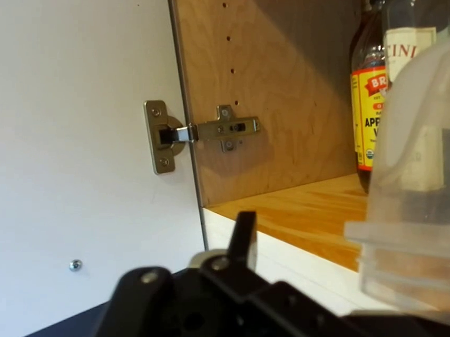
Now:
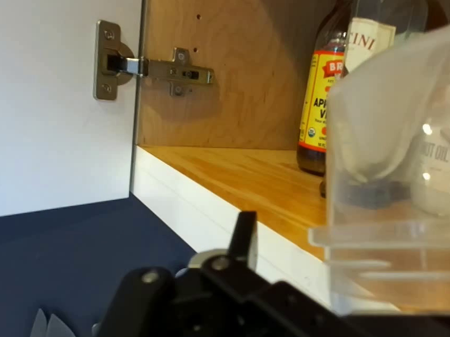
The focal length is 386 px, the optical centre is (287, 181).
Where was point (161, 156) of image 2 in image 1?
[226, 213]
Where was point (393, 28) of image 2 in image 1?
[432, 29]
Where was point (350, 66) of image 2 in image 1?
[396, 79]
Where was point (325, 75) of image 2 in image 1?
[370, 92]
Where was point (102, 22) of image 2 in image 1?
[148, 102]
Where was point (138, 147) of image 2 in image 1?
[204, 209]
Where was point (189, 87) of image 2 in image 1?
[239, 139]
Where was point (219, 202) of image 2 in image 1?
[295, 252]
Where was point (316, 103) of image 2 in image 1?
[367, 123]
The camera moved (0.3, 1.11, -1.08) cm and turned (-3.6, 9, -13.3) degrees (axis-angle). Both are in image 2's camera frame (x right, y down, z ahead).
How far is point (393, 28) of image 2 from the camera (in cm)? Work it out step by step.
Match in image 1: (432, 29)
Lens distortion: small
With the camera's turn undone = (432, 29) rotated by (3.6, -9, 13.3) degrees = (402, 39)
Shift in y = 39 - 28 = 11 px
Pixels from centre = 39 - 181 = -142 px
Depth = (focal length × move down - pixels from centre × move ahead) / shift = (386 × 1.11 - (-142) × (-1.08)) / 11 = (428.46 - 153.36) / 11 = 275.1 / 11 = 25.0 cm
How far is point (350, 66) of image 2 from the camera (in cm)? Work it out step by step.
Match in image 1: (396, 79)
Lens distortion: small
With the camera's turn undone = (396, 79) rotated by (3.6, -9, 13.3) degrees = (357, 78)
Shift in y = 78 - 66 = 12 px
Pixels from centre = 78 - 181 = -103 px
Depth = (focal length × move down - pixels from centre × move ahead) / shift = (386 × 1.11 - (-103) × (-1.08)) / 12 = (428.46 - 111.24) / 12 = 317.22 / 12 = 26.4 cm
